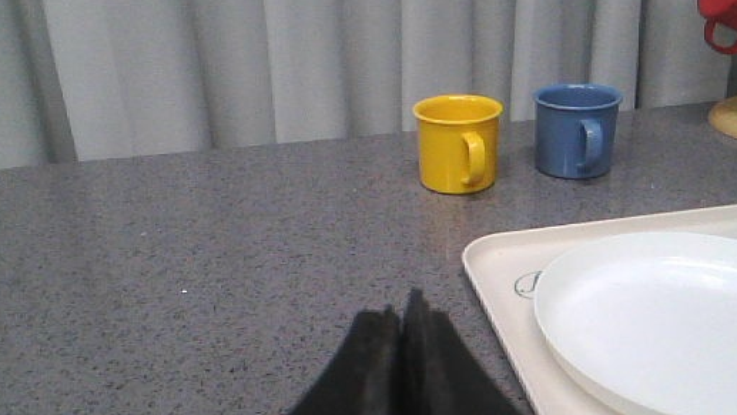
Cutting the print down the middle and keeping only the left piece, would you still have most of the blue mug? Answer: no
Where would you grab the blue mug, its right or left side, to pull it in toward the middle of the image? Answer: left
